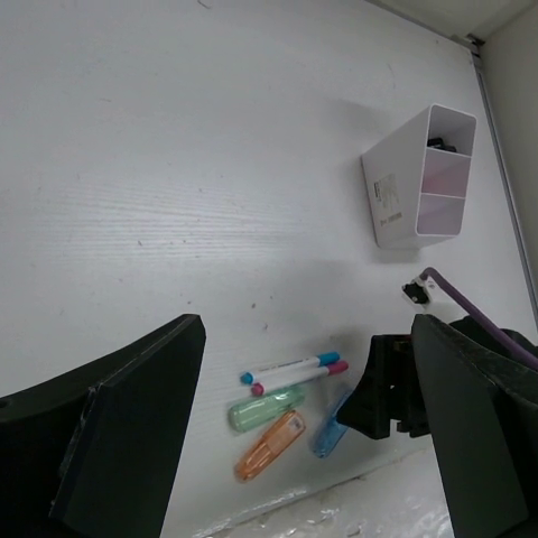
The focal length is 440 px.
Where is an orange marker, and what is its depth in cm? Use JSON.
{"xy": [289, 426], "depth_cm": 45.0}
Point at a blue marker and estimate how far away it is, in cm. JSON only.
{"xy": [324, 359], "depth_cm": 49.9}
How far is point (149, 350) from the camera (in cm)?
10.7
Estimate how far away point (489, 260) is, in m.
0.75
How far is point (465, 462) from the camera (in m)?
0.10
